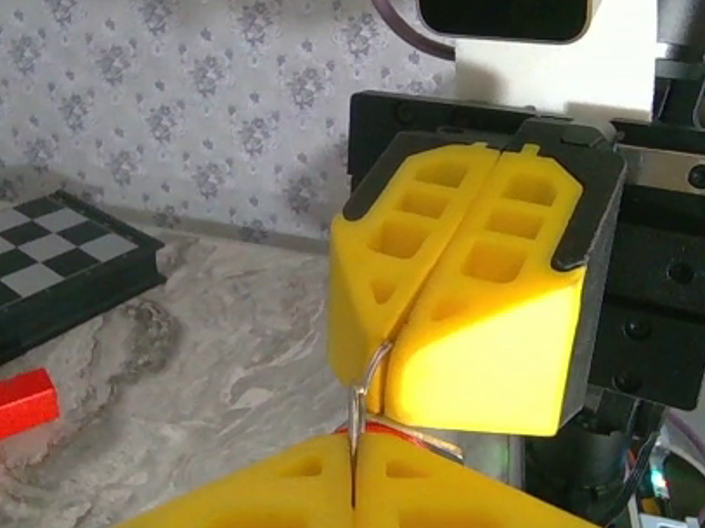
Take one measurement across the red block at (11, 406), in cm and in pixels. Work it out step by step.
Real size ~ 3.8 cm
Edge pixels: (3, 381), (19, 431)
Apparent size = sqrt((19 - 3)**2 + (431 - 381)**2) = 52 px
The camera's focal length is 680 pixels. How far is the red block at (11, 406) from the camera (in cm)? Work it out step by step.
Distance = focal length * real size / apparent size = 680 * 3.8 / 52 = 49.7 cm
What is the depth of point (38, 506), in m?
0.442
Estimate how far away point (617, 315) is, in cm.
16.8
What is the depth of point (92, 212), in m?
0.717
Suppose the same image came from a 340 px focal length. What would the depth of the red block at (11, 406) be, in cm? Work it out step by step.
Distance = focal length * real size / apparent size = 340 * 3.8 / 52 = 24.8 cm
